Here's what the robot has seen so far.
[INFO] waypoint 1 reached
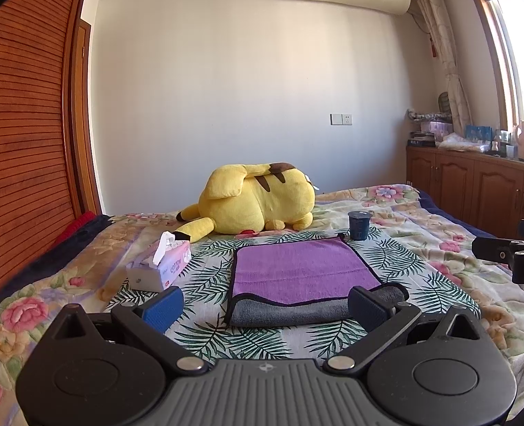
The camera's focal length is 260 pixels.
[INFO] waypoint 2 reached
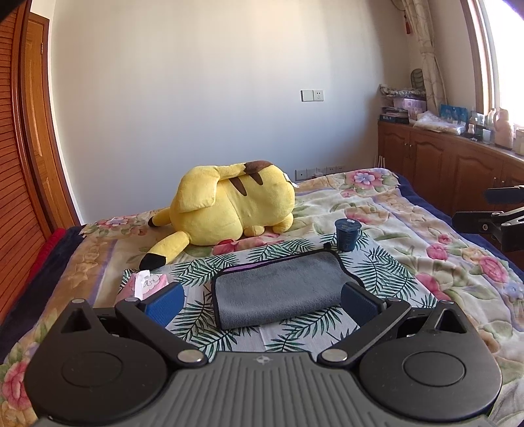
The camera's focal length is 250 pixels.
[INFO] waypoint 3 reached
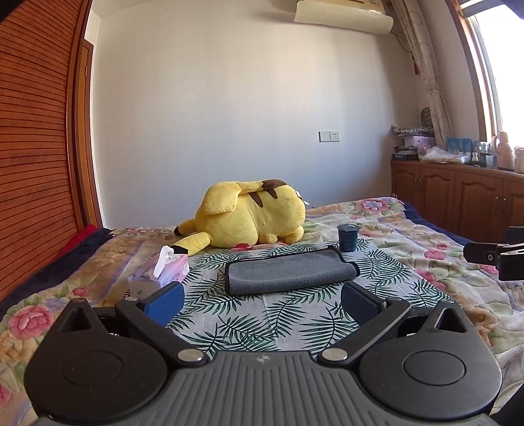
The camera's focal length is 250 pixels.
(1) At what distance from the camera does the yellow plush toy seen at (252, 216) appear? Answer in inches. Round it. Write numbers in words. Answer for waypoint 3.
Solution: thirty-two inches
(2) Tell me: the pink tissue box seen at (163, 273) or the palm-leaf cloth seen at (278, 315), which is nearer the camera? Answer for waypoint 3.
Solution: the palm-leaf cloth
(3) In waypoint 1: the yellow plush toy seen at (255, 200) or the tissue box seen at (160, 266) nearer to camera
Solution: the tissue box
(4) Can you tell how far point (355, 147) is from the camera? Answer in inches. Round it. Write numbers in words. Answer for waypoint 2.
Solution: seventy inches
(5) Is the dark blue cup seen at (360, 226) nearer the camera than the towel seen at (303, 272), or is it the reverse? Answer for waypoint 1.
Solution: the towel
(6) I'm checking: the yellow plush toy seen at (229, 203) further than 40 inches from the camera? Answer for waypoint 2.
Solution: no
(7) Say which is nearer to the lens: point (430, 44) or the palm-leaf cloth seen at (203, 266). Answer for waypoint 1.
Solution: the palm-leaf cloth seen at (203, 266)
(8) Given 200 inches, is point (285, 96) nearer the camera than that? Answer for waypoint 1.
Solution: yes
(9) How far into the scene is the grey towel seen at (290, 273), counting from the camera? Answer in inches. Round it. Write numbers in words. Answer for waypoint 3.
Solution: twenty-two inches
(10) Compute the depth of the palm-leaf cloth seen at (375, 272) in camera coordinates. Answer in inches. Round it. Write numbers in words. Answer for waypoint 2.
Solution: twenty inches
